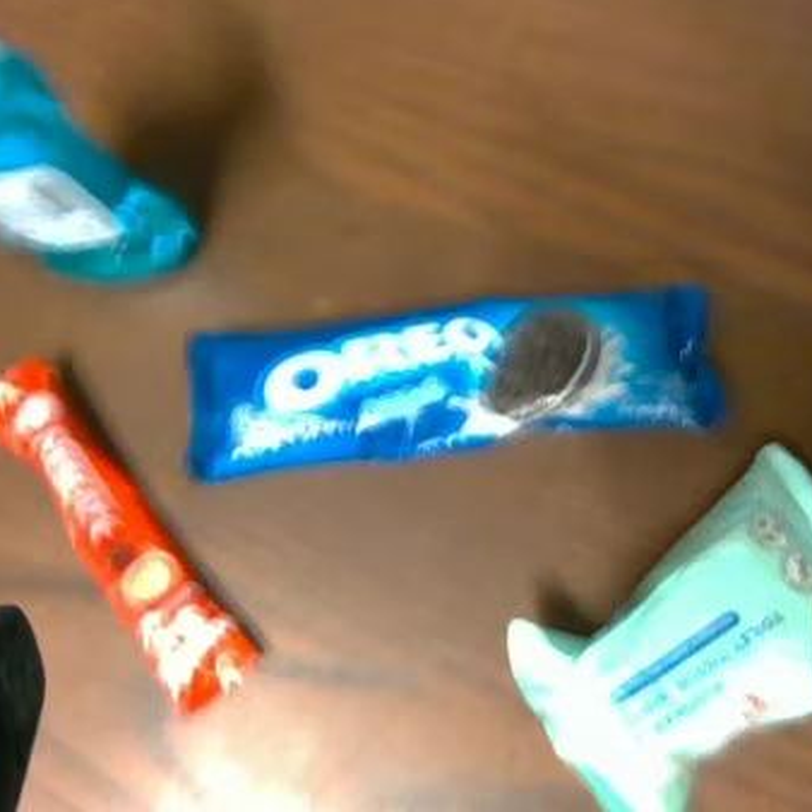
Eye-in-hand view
right or left: where does the pale green packet at [697, 671] have to go to get to the blue Oreo packet at [421, 383]?
Answer:
left
For the blue Oreo packet at [421, 383] to reach the pale green packet at [697, 671], which vertical direction in the image does it need to move?
Answer:
down
